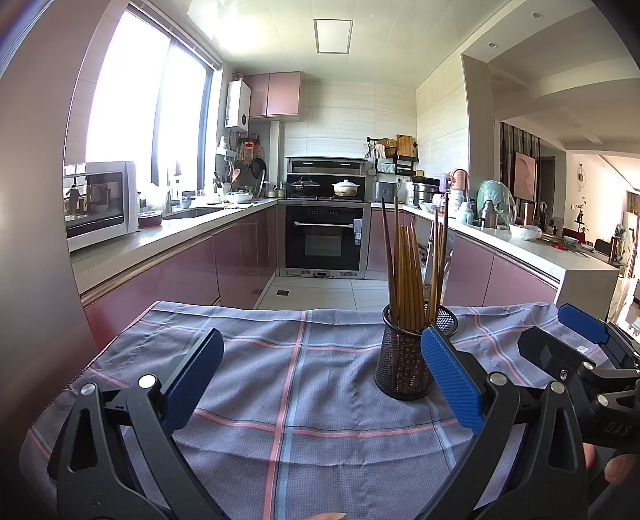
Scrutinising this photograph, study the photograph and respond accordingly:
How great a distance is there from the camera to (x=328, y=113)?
2568mm

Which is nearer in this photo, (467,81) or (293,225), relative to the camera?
(467,81)

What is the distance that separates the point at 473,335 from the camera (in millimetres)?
363

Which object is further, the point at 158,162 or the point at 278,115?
the point at 278,115

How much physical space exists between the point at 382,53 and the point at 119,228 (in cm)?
245.5

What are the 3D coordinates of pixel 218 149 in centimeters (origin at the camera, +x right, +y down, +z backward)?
(-98.2, -103.6, -202.2)

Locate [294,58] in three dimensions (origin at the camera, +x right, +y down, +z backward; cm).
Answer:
(-28.1, -202.8, -187.2)

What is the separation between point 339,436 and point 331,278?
2358 millimetres

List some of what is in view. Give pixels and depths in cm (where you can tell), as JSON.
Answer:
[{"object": "oven", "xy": [324, 236], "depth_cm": 244.2}, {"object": "microwave", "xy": [100, 200]}, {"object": "grey checked cloth", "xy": [280, 380], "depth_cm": 27.8}, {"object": "black mesh holder", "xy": [404, 360]}]

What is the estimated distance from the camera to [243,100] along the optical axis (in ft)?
6.904

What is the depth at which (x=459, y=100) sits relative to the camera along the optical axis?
149.2cm

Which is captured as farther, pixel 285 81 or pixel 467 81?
pixel 285 81

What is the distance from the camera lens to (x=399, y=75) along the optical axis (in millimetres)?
2070

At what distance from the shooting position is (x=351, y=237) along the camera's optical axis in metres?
2.431

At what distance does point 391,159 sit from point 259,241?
184.2 centimetres

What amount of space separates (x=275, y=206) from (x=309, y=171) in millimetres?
685

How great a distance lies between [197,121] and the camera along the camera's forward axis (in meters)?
1.835

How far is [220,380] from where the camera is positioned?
26.4cm
